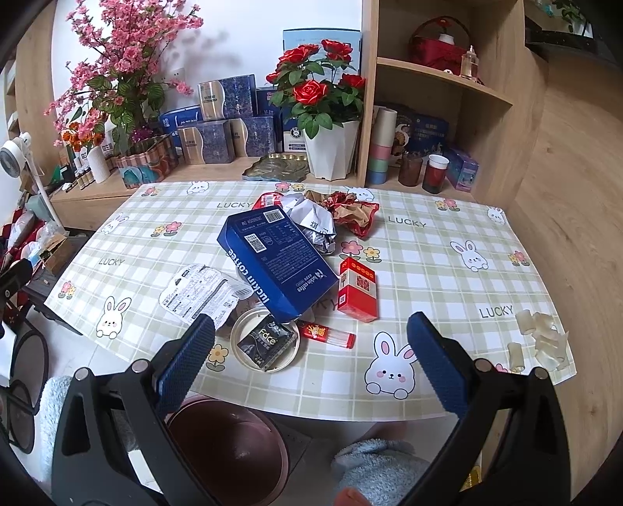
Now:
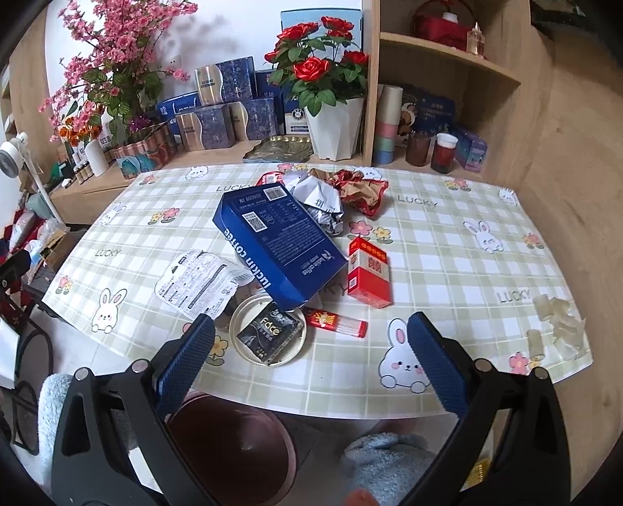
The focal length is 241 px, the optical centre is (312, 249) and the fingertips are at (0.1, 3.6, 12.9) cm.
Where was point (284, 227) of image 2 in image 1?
[281, 248]
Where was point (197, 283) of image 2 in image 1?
[200, 296]
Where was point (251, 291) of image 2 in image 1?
[250, 305]
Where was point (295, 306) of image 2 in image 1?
[290, 319]
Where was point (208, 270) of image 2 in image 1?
[210, 284]
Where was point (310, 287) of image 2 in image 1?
[304, 302]
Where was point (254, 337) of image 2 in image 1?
[253, 346]
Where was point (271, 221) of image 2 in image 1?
[270, 242]
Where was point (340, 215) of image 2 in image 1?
[333, 236]
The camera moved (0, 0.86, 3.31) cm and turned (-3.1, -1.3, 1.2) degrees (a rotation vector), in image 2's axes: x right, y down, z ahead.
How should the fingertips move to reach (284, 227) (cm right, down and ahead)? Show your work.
In image 1: (281, 248)
Lens distortion: small
Corrected for the turn = (281, 248) rotated by (3.1, 1.3, -1.2) degrees = (286, 236)
Parallax in y = 236 - 227 = 9 px, too small to triangulate
Depth by eye ≈ 28.8 cm
Right of the camera = (x - centre x) * depth / focal length = (284 - 312) * 28.8 / 241 = -3.3 cm
Down from the camera = (y - centre y) * depth / focal length = (227 - 249) * 28.8 / 241 = -2.6 cm
Offset = (right, down, depth) - fingertips = (-3.3, -2.6, 28.8) - (0.1, 3.6, 12.9) = (-3.4, -6.2, 15.9) cm
Between the fingers? no
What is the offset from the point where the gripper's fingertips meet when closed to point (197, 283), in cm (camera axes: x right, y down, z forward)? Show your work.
In image 1: (200, 296)
Lens distortion: small
Corrected for the turn = (200, 296) rotated by (3.1, 1.3, -1.2) degrees = (208, 284)
Parallax in x = 208 - 197 = 11 px
Pixels from centre = 208 - 312 = -104 px
Depth = (focal length * move right - pixels from centre * move ahead) / parallax = (241 * 0 - (-104) * 3.31) / 11 = (0 - (-344.24)) / 11 = 344.24 / 11 = 31.3 cm
Right of the camera ≈ -16.4 cm
Down from the camera ≈ 4.9 cm
Offset = (right, down, depth) - fingertips = (-16.4, 4.9, 31.3) - (0.1, 3.6, 12.9) = (-16.5, 1.3, 18.4) cm
Between the fingers? no
